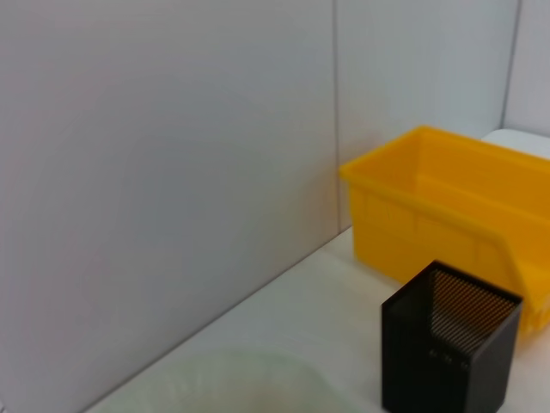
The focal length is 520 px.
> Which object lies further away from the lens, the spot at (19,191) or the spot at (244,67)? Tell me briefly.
The spot at (244,67) sits farther back.
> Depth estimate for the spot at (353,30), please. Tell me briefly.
I'd estimate 0.550 m.
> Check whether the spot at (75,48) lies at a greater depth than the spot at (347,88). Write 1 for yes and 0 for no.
0
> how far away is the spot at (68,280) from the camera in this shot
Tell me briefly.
I'd say 0.412 m.
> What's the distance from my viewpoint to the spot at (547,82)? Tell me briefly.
Around 0.800 m.
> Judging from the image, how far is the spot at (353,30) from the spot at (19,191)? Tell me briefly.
It's about 0.364 m.
